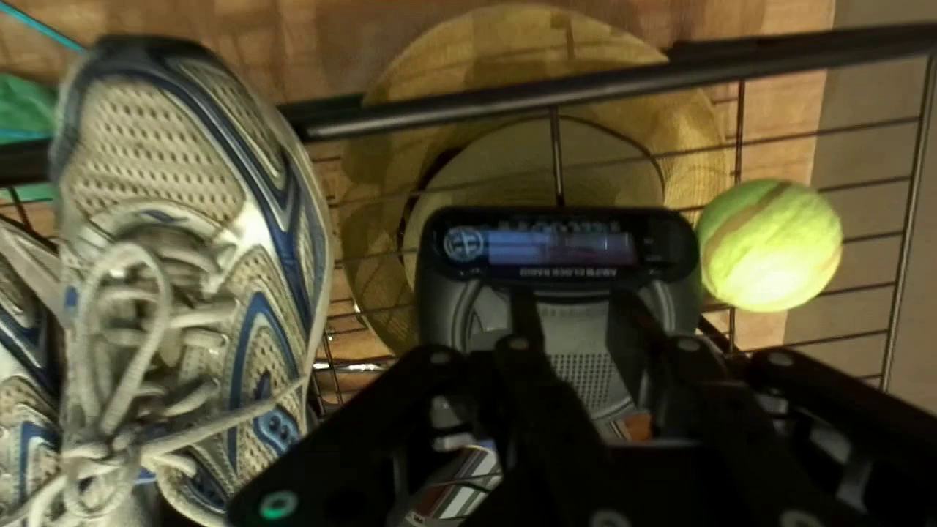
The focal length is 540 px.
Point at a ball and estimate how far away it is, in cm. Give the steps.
Position in the image: (769, 228)
Opposite edges: (762, 180), (779, 310)
Size in pixels = √((779 - 762)² + (310 - 180)²) = 131 px
Real size ≈ 6.1 cm
Distance = focal length · real size / size in pixels = 540 · 6.1 / 131 = 25.1 cm
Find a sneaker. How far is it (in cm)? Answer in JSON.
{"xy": [196, 251], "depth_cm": 21.2}
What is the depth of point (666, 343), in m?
0.129
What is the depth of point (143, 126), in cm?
19.3
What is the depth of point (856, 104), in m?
0.577
